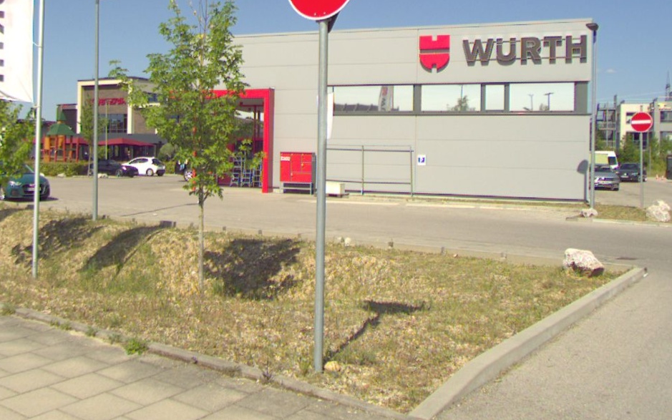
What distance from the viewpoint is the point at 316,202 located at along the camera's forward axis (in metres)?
25.6

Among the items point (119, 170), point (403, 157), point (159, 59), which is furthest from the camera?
point (119, 170)

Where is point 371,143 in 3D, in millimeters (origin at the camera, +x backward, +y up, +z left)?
(-29402, 2611, -1408)

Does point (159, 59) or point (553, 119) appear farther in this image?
point (553, 119)

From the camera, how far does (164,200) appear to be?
25480 mm

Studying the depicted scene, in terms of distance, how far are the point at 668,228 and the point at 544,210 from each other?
5246 millimetres

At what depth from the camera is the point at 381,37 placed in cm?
2908

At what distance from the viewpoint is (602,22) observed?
23.2 m

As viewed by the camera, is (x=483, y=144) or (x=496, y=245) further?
(x=483, y=144)

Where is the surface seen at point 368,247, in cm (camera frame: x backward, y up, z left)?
(-1387, -68, -58)

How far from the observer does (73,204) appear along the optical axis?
2344 cm

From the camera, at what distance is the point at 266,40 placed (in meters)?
30.3

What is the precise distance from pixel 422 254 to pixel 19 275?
9427 millimetres

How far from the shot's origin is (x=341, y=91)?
97.9ft

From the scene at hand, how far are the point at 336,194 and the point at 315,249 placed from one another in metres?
15.0

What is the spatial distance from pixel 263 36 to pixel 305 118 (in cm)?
400

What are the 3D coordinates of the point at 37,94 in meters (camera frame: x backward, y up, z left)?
(-12.12, 1.99, 5.38)

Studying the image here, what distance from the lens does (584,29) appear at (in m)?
27.3

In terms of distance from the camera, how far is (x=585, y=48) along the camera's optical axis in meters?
27.2

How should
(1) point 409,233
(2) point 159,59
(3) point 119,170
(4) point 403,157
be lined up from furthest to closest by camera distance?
1. (3) point 119,170
2. (4) point 403,157
3. (1) point 409,233
4. (2) point 159,59

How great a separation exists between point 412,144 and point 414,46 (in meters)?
3.78

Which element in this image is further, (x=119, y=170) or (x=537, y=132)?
(x=119, y=170)

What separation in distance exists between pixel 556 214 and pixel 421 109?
8.33 meters
